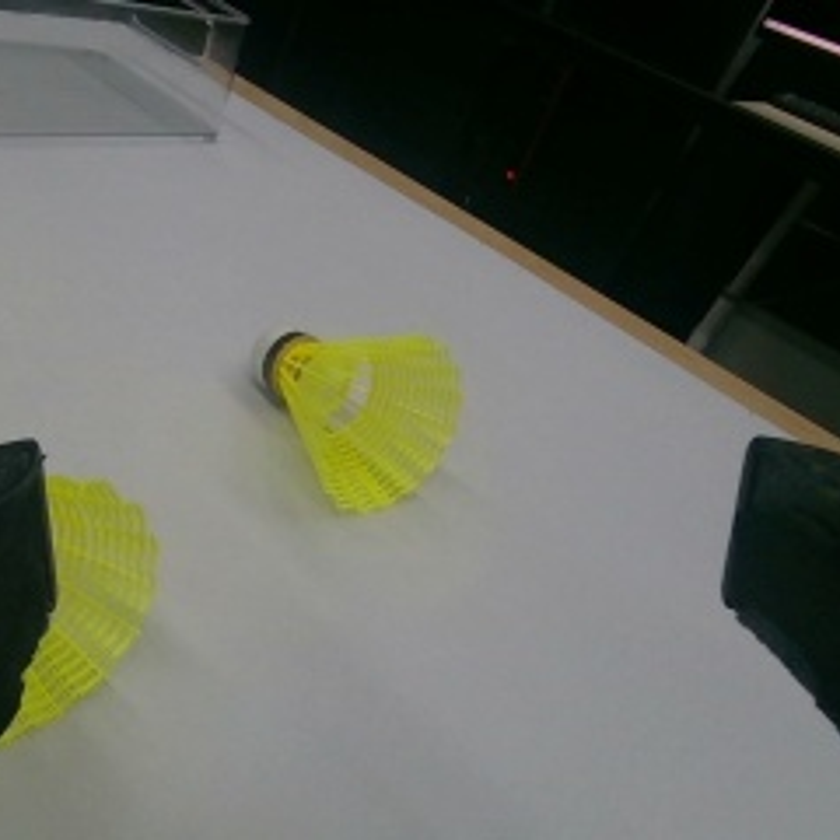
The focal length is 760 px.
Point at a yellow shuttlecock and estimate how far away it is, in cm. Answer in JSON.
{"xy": [365, 393], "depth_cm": 28.5}
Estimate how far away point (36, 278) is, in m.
0.316
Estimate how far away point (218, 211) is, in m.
0.425
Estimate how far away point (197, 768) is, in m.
0.177
